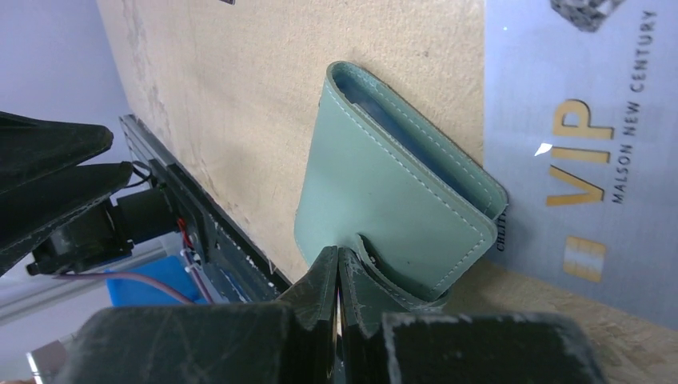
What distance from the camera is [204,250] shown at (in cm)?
40.2

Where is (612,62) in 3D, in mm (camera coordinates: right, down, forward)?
(54, -27, 70)

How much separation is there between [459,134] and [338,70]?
4.8 centimetres

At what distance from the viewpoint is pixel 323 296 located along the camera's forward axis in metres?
0.089

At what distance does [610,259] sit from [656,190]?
0.020 metres

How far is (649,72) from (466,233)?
0.051 m

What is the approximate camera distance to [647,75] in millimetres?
66

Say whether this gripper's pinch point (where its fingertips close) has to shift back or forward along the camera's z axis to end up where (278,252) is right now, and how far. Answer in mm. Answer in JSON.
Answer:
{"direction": "forward", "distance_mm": 103}

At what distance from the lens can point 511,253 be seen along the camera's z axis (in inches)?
4.02

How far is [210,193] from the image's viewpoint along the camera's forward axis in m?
0.345

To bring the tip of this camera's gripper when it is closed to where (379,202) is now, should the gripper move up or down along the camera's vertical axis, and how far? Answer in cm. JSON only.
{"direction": "up", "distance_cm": 2.4}

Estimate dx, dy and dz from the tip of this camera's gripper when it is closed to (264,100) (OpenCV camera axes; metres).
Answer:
(-0.043, -0.080, 0.044)

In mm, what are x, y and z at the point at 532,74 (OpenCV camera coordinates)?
(45, -29, 82)

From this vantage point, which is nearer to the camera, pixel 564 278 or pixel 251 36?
pixel 564 278

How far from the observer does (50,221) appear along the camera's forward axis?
15.1 cm

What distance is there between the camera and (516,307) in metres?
0.108

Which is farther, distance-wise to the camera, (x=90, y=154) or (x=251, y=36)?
(x=251, y=36)

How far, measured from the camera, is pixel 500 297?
111mm

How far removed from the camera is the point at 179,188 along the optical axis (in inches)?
16.62

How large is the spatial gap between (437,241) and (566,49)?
5.7 centimetres

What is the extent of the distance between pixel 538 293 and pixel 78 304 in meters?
0.770

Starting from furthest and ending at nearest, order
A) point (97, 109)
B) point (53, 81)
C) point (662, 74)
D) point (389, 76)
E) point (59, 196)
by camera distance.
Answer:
point (97, 109), point (53, 81), point (59, 196), point (389, 76), point (662, 74)

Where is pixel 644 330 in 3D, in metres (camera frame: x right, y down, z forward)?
(0.071, 0.032, 0.081)

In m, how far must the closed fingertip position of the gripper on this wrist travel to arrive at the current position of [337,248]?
0.011

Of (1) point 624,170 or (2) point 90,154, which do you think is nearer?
(1) point 624,170

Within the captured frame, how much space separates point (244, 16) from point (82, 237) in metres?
0.326

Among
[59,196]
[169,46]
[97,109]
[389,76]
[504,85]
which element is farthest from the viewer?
[97,109]
